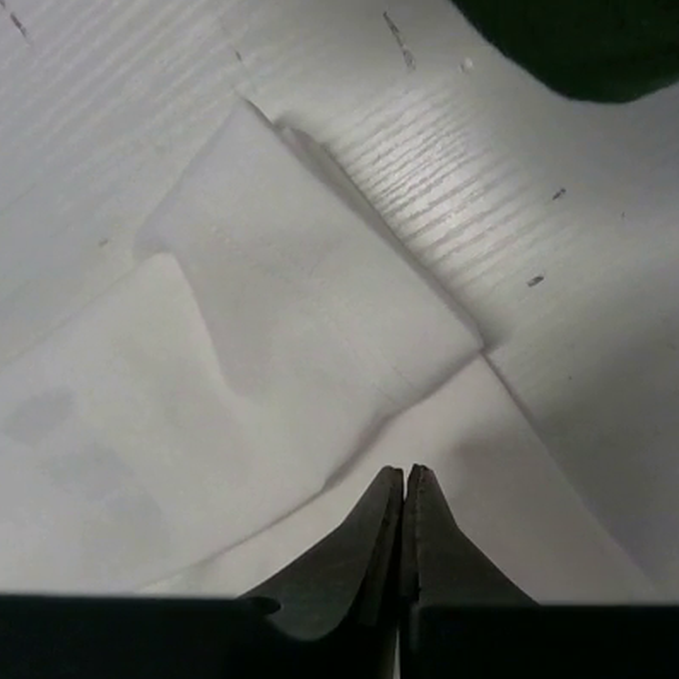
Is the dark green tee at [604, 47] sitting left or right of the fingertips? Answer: right
